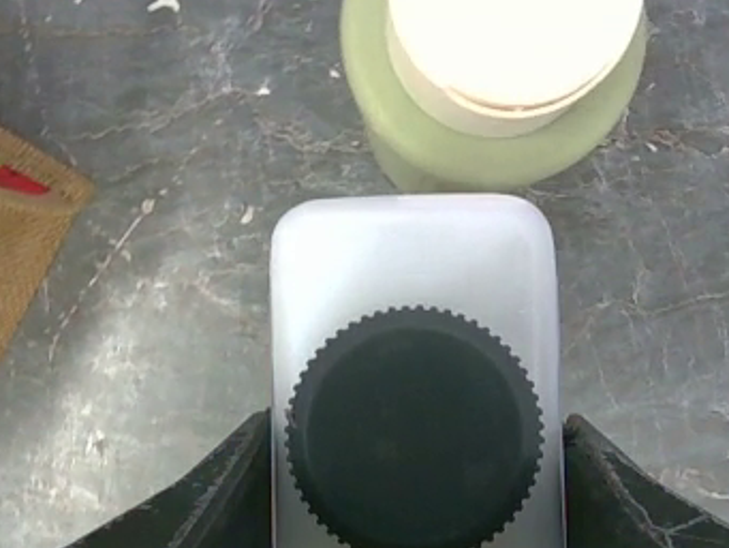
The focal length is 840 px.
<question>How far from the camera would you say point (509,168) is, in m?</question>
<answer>0.194 m</answer>
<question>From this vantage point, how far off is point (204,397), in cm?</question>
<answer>31.8 cm</answer>
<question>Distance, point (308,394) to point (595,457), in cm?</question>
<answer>4.2 cm</answer>
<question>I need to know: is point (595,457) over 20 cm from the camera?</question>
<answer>No</answer>
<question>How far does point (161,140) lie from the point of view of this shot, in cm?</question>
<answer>31.6 cm</answer>
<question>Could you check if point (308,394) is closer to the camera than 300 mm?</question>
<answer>Yes</answer>
